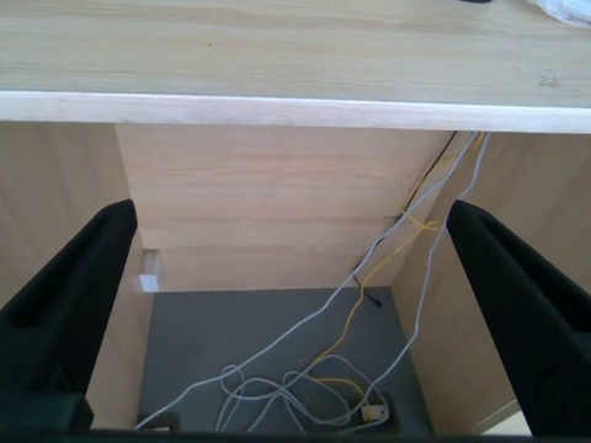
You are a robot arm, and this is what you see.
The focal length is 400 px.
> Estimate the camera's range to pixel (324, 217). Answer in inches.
Around 41.8 in.
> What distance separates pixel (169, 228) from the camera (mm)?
About 1010 mm from the camera.
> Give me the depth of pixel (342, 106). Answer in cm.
Roughly 19.6 cm.
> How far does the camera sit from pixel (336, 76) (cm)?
Close to 21.3 cm.
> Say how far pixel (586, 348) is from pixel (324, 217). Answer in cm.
Roughly 97.8 cm.
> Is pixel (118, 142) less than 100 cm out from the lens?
Yes.
